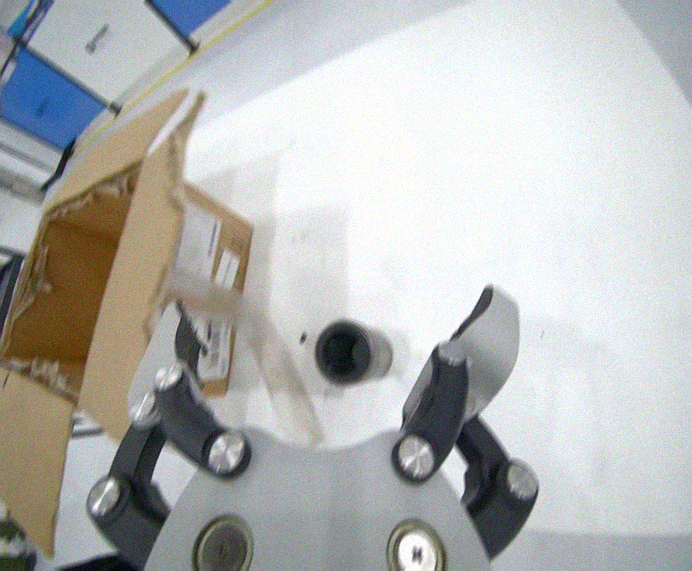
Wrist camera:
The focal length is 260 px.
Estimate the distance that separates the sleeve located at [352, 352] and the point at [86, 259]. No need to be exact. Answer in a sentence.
The vector from the sleeve located at [352, 352] to the point at [86, 259] has a length of 492 millimeters.
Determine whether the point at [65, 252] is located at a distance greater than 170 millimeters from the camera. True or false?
True
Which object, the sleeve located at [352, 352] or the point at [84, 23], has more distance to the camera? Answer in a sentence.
Between the sleeve located at [352, 352] and the point at [84, 23], the more distant from the lens is the point at [84, 23].
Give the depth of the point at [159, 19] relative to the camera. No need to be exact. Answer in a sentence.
The range from the camera to the point at [159, 19] is 2165 millimeters.
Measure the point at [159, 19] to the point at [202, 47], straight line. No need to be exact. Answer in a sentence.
The straight-line distance between the point at [159, 19] and the point at [202, 47] is 411 millimeters.
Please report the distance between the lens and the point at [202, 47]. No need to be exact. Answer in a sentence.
The point at [202, 47] appears at a camera distance of 2387 millimeters.
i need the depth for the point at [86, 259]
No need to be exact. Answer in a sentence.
From where the picture was taken, the point at [86, 259] is about 438 millimeters away.
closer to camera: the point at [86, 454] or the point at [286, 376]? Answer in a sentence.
Comparing the point at [86, 454] with the point at [286, 376], the nearer to the camera is the point at [286, 376].
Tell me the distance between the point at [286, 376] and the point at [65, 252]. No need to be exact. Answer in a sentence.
From the point at [286, 376] to the point at [65, 252] it is 425 millimeters.
